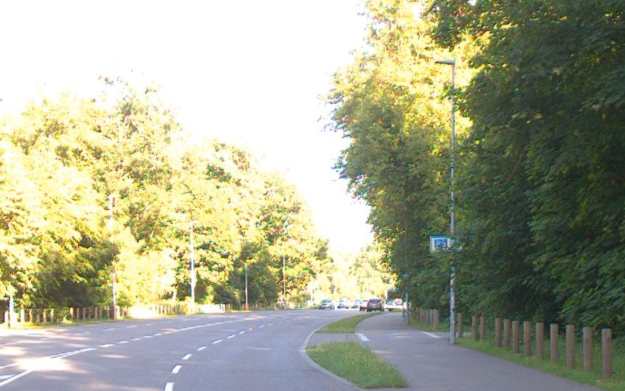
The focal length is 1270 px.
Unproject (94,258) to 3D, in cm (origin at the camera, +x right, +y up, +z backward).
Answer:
(-1344, -370, -7854)

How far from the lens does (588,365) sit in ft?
76.3

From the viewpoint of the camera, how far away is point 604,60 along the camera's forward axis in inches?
1110

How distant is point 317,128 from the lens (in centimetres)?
6818

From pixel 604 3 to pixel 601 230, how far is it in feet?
27.8

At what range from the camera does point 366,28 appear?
2721 inches

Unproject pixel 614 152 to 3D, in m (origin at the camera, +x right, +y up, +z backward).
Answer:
(6.45, 0.86, -27.33)

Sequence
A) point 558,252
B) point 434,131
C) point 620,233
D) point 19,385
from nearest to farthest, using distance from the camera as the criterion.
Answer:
point 19,385, point 620,233, point 558,252, point 434,131

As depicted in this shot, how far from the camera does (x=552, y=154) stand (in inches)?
1144

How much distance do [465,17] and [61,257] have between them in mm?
48157

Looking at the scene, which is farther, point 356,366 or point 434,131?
point 434,131

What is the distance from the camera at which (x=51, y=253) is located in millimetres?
69055

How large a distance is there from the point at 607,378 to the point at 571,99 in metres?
6.81

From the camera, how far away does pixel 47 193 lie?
241 ft

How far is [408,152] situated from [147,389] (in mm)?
40171

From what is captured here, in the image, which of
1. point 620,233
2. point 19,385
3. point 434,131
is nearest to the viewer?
point 19,385

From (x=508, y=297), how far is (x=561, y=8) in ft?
52.6

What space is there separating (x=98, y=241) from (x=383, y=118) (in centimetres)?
2240

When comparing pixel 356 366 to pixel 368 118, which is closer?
pixel 356 366

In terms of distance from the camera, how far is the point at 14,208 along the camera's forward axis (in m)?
64.0

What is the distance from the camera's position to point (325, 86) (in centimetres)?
7062

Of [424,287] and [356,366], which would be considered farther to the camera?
[424,287]

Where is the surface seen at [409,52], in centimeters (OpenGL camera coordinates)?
(488, 684, -6510)
